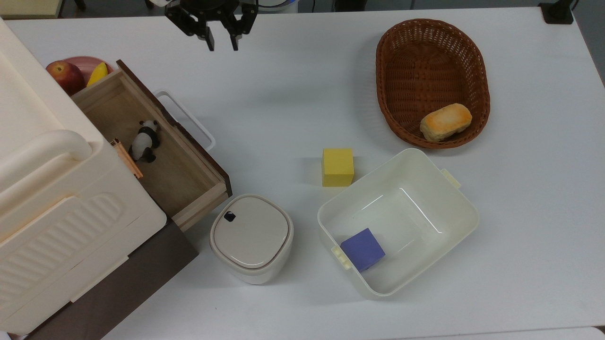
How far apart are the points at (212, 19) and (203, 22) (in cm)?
1.5
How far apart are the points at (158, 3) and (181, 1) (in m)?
0.107
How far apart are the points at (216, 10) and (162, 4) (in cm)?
11.2
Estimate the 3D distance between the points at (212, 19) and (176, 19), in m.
0.053
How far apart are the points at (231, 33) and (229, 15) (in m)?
0.041
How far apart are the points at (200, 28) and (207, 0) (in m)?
0.089
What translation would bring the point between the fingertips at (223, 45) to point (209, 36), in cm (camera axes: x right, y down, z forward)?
-1.8, -0.7, -2.3
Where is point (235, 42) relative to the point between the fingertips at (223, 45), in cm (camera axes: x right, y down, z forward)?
2.3, 0.3, -2.3
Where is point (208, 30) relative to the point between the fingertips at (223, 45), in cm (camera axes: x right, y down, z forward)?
-1.9, -1.3, -3.2
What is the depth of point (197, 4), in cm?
55.5
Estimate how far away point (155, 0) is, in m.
0.485
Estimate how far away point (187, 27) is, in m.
0.638
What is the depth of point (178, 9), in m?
0.610
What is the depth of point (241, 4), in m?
0.603
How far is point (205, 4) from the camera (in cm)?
55.4
